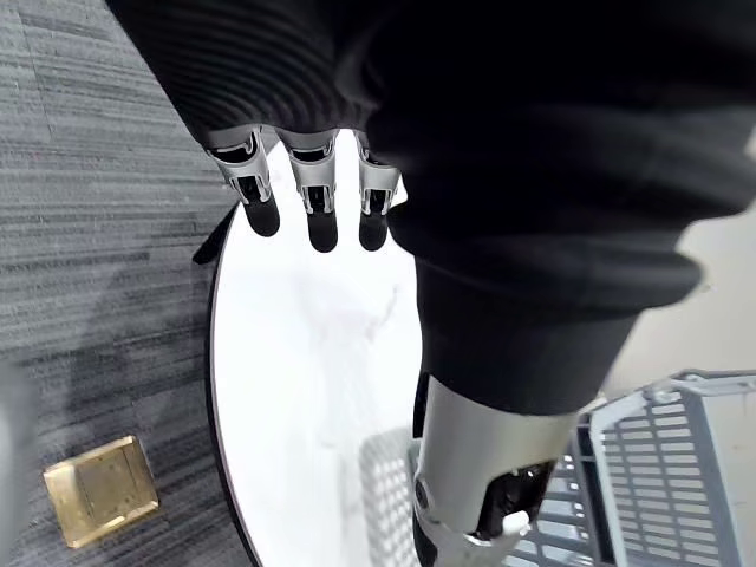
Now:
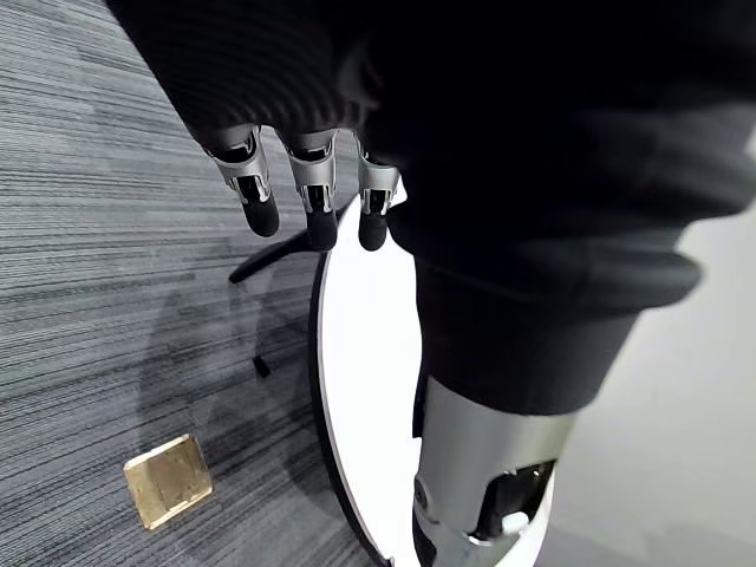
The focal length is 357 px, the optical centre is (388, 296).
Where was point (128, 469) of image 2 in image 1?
[49, 476]
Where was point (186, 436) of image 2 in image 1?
[127, 439]
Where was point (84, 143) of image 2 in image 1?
[22, 109]
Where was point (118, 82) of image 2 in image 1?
[68, 45]
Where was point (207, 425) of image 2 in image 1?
[156, 427]
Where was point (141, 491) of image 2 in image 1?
[64, 503]
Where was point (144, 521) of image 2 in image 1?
[67, 538]
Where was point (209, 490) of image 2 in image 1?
[154, 505]
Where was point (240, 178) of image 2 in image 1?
on the gripper
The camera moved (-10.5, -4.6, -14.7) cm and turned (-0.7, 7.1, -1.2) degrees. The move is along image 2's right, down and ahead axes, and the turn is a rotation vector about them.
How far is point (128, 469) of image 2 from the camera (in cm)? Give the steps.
In image 1: (49, 476)
Lens distortion: small
With the camera's turn undone = (49, 476) rotated by (0.7, -7.1, 1.2) degrees = (-49, 487)
Shift in x = -49 - 128 = -177 px
Pixels from centre = -49 - 388 = -437 px
Depth = (focal length · move right - pixels from centre · move ahead) / shift = (357 · (-10.5) - (-437) · (-14.7)) / (-177) = (-3748.5 - 6423.9) / (-177) = -10172.4 / (-177) = 57.5 cm
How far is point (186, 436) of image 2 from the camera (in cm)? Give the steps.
In image 1: (127, 439)
Lens distortion: small
With the camera's turn undone = (127, 439) rotated by (0.7, -7.1, 1.2) degrees = (50, 443)
Shift in x = 50 - 186 = -136 px
Pixels from centre = 50 - 388 = -338 px
Depth = (focal length · move right - pixels from centre · move ahead) / shift = (357 · (-10.5) - (-338) · (-14.7)) / (-136) = (-3748.5 - 4968.6) / (-136) = -8717.1 / (-136) = 64.1 cm
